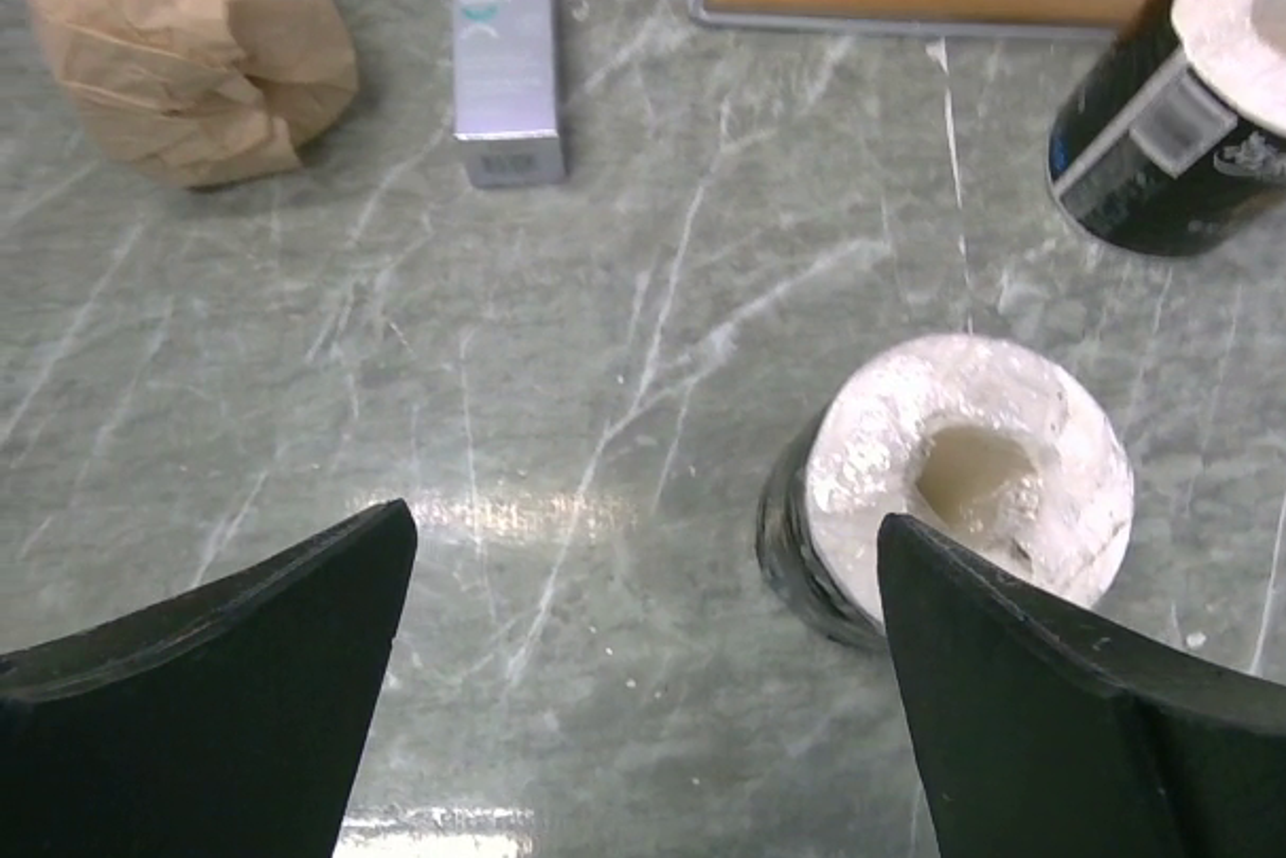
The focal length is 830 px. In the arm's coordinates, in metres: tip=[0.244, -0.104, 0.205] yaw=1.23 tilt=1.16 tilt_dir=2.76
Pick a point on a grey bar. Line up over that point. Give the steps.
Grey bar: at (511, 45)
Where the gripper would land: (625, 606)
Offset right in the image ~ -0.055 m
Offset up in the image ~ 0.230 m
Image right, in the arm's axes = (cos(yaw), sin(yaw)) = (cos(1.23), sin(1.23)) = (0.334, 0.942)
Image up, in the arm's axes = (-sin(yaw), cos(yaw)) = (-0.942, 0.334)
Move = offset right * image right + offset up * image up = -0.055 * (0.334, 0.942) + 0.230 * (-0.942, 0.334) = (-0.235, 0.025) m
Goal = tip + move = (0.244, -0.104) + (-0.235, 0.025) = (0.009, -0.079) m
Length of the move = sqrt((-0.235)**2 + 0.025**2) = 0.236 m
Already lined up (within 0.02 m)? 0.236 >= 0.02, so no
